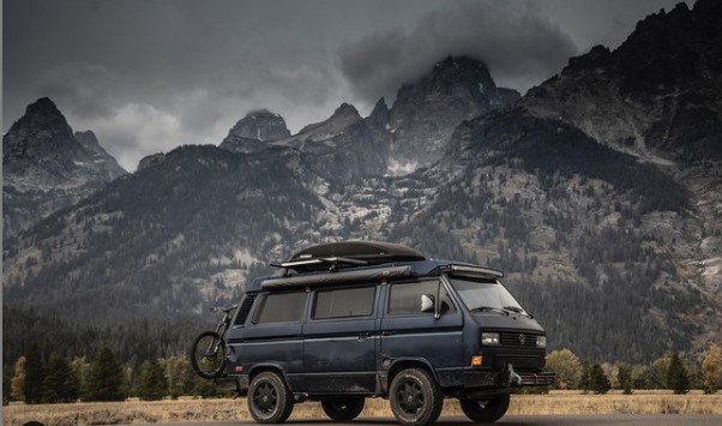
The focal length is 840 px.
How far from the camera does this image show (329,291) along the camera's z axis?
1741 cm

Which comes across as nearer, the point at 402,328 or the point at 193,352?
the point at 402,328

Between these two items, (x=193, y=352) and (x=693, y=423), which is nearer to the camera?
(x=693, y=423)

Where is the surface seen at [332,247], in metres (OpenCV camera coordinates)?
(-0.61, 0.75, 18.14)

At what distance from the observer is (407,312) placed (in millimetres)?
15875

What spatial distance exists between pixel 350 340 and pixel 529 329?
345 centimetres

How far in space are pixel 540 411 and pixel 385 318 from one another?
379 inches

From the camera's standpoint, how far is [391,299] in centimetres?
1622

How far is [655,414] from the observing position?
64.1 ft

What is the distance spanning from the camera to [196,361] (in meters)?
18.7

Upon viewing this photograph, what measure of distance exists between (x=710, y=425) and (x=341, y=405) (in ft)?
26.3

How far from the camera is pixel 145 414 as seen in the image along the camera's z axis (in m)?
25.0

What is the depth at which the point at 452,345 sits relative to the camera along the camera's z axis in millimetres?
14945

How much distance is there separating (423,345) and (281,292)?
427 cm

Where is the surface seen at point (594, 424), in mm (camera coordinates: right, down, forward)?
(4333, 3921, 15570)

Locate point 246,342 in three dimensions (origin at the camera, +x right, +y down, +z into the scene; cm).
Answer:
(-251, 284, 1838)

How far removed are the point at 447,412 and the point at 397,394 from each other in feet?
30.1

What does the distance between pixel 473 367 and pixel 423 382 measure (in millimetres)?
960

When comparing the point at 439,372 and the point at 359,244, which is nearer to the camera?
the point at 439,372

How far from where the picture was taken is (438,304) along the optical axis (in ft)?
50.4

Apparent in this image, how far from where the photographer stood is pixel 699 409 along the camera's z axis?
21.4m
